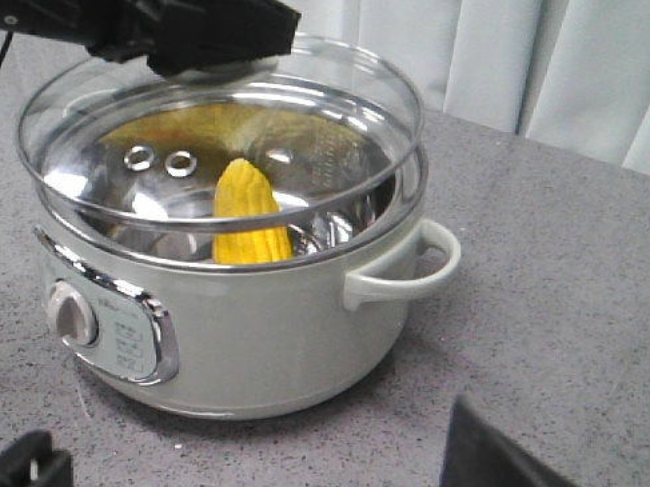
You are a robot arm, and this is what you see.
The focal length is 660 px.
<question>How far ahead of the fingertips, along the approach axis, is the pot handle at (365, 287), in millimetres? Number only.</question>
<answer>219</answer>
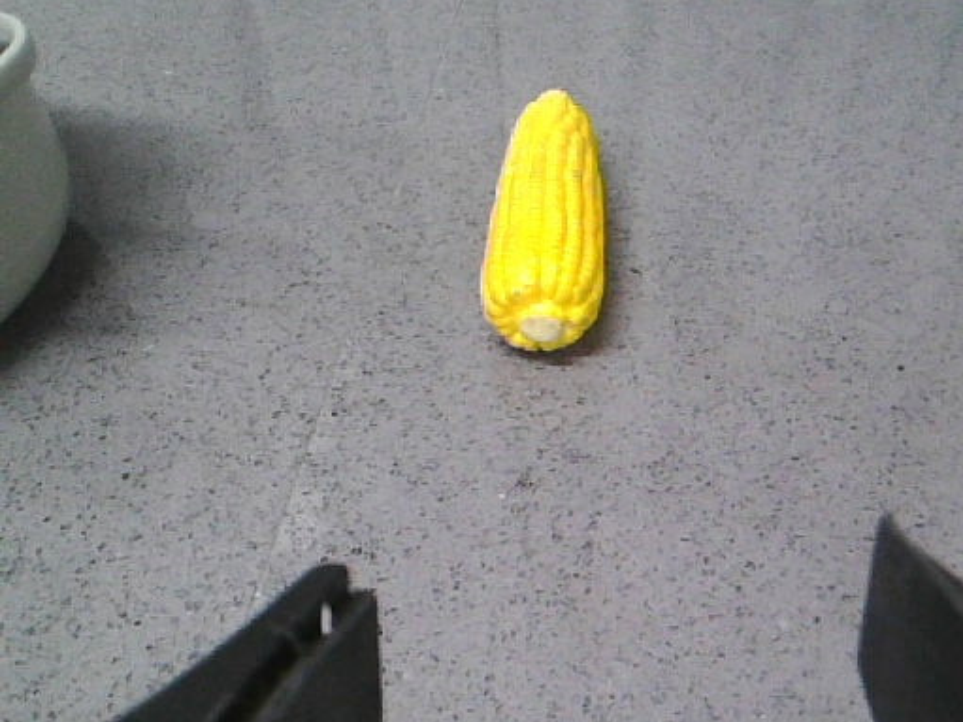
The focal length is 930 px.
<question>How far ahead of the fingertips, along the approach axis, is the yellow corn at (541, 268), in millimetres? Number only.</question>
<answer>263</answer>
